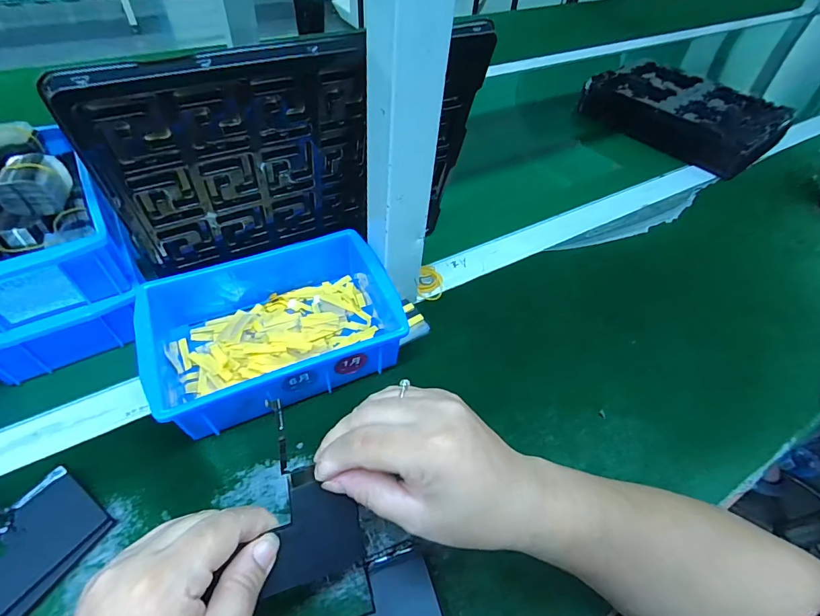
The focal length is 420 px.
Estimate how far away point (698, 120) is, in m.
0.688
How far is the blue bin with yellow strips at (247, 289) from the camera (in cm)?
37.7
